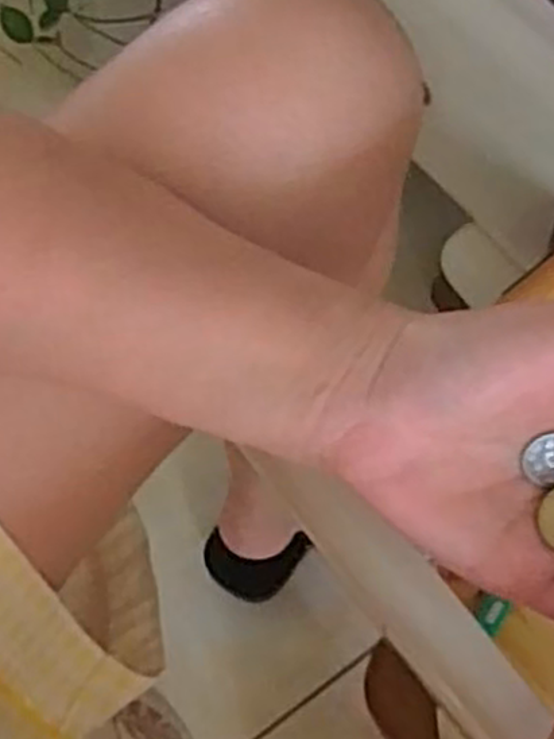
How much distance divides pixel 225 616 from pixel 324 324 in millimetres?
512

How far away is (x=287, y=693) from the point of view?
0.732 m

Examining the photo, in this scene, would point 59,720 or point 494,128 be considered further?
point 494,128

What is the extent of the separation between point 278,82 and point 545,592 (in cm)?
19.3

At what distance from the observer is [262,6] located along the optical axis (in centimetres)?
33.2

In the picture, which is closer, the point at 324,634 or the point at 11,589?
the point at 11,589

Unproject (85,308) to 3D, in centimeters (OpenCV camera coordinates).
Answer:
(-5.7, -1.9, 29.0)

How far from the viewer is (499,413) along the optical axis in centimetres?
29.0

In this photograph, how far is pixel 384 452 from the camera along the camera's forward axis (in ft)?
0.984

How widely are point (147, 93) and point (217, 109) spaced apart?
0.030 meters

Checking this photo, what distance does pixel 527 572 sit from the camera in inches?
11.89

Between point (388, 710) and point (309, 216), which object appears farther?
point (388, 710)

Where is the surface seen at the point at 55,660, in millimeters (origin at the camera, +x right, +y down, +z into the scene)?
(-96, 126, 434)

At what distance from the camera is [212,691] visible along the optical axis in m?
0.751

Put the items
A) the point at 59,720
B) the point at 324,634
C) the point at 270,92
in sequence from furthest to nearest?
the point at 324,634 → the point at 59,720 → the point at 270,92

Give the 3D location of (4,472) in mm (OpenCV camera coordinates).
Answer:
(-107, 40, 388)

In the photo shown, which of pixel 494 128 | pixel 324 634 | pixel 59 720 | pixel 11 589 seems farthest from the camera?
pixel 324 634

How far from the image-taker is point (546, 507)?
0.990 feet

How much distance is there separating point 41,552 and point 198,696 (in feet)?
1.209

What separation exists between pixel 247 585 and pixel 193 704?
0.103 m

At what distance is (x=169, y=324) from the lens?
11.50 inches

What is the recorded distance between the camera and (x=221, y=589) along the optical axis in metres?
0.766

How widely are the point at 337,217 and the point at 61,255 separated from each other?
117 millimetres
